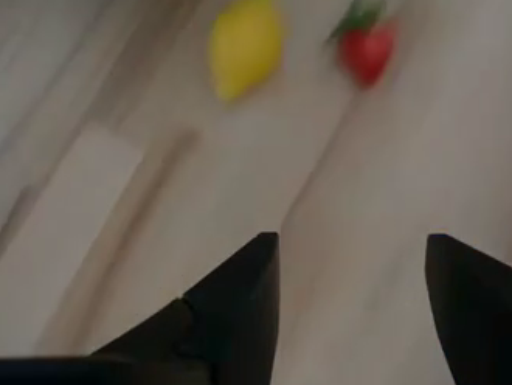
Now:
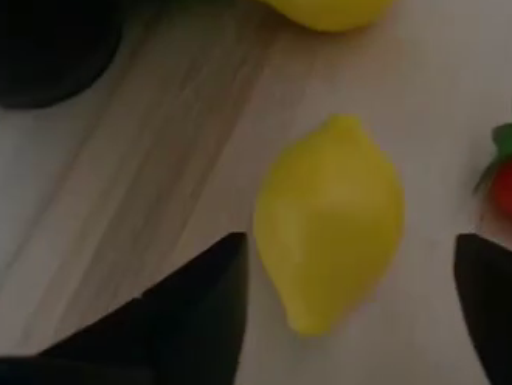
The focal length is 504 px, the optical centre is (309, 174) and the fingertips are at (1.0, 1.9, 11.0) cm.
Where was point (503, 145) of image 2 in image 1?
[341, 26]
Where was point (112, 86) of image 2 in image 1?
out of view
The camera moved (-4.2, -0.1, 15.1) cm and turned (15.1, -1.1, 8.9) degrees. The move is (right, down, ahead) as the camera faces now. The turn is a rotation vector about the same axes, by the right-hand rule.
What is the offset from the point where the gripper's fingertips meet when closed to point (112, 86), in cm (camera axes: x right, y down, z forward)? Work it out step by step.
Match in image 1: out of view, so can't triangulate
Estimated depth ≈ 19.7 cm
Right of the camera = (x − centre x) × depth ÷ focal length = (112 − 309) × 19.7 ÷ 504 = -7.7 cm
Down from the camera = (y − centre y) × depth ÷ focal length = (86 − 174) × 19.7 ÷ 504 = -3.4 cm
Offset = (right, down, depth) − fingertips = (-7.7, -3.4, 19.7) − (1.0, 1.9, 11.0) = (-8.7, -5.3, 8.7) cm
Between the fingers? no
